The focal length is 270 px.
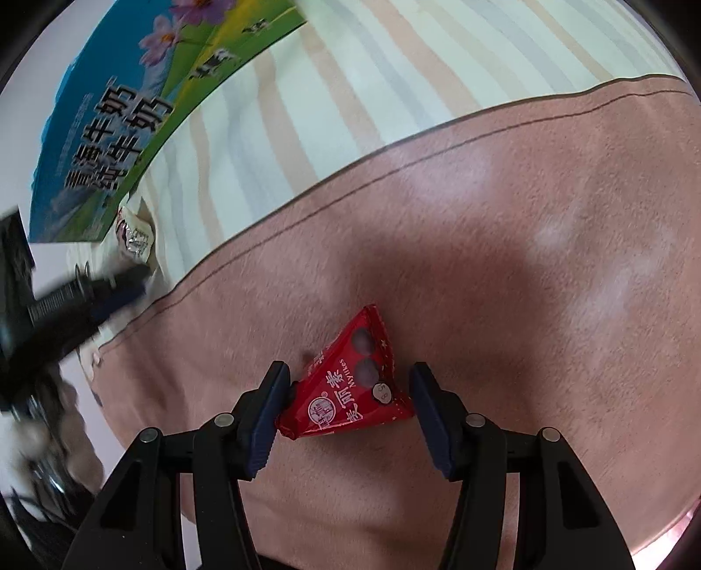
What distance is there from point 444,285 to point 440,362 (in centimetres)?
3.7

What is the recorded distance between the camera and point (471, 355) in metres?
0.116

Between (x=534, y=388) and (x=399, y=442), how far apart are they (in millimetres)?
80

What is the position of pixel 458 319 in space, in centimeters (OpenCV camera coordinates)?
(5.3, 1.1, 11.7)

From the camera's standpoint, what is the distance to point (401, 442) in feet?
0.439

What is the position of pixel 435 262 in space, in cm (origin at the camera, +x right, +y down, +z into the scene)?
(4.1, -1.6, 11.7)

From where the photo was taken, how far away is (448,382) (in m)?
0.121

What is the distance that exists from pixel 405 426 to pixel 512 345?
0.071 meters

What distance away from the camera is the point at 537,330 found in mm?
105

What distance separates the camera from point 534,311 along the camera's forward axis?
0.104 metres

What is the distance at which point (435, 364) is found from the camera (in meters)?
0.122

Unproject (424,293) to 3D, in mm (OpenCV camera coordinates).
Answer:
(37, -2, 120)

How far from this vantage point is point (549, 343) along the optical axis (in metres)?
0.103

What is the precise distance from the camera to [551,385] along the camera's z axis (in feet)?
0.339

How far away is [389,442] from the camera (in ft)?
0.448
